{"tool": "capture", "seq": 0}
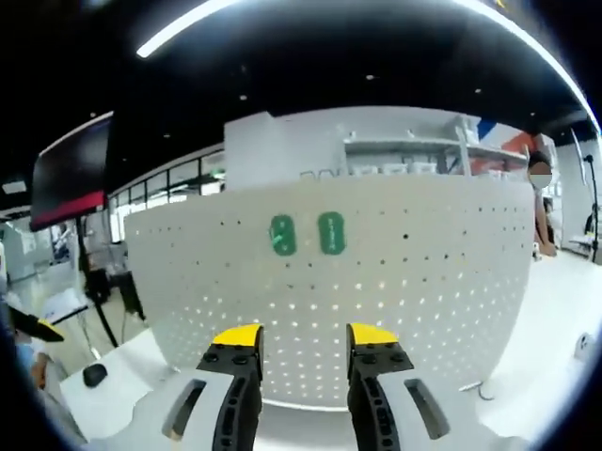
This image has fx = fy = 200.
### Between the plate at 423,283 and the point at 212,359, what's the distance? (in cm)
roughly 21.2 centimeters

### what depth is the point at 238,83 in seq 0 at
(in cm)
roughly 180.0 centimeters

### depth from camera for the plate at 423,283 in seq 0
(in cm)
roughly 18.9 centimeters

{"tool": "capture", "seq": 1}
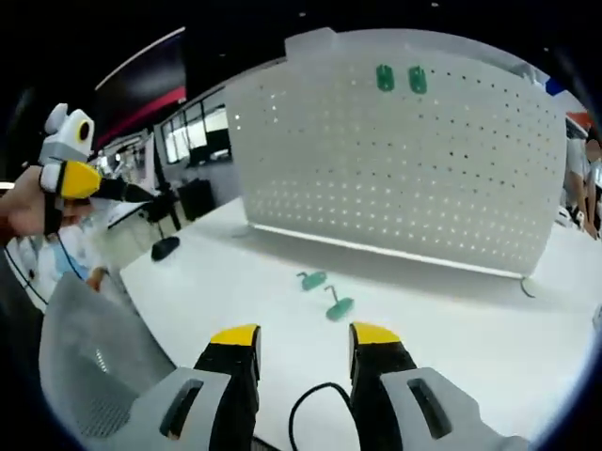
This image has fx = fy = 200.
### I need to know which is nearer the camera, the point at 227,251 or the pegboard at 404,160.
the pegboard at 404,160

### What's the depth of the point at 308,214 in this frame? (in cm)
roughly 41.1 centimeters

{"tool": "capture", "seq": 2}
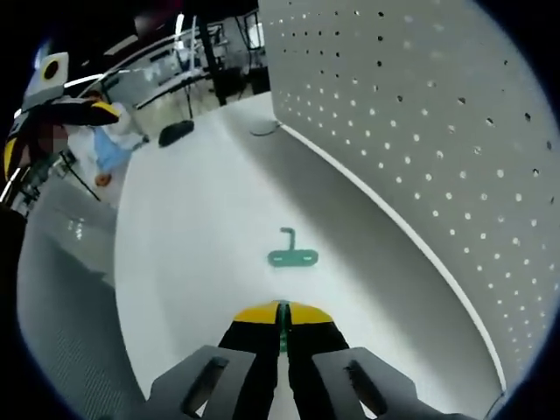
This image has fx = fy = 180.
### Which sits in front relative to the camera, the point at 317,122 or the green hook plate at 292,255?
the green hook plate at 292,255

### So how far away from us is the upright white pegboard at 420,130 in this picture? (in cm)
roughly 11.0 centimeters

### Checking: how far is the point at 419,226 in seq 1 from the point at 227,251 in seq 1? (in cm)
roughly 39.8 centimeters

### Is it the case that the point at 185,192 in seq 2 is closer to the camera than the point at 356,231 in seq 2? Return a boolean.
false

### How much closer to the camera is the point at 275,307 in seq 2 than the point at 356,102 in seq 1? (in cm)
16.2 centimeters

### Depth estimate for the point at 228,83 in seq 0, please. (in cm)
roughly 175.5 centimeters

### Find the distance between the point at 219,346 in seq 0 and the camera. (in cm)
roughly 7.4 centimeters

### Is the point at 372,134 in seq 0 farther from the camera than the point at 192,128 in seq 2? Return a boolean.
true

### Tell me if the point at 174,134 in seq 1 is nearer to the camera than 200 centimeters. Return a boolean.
false

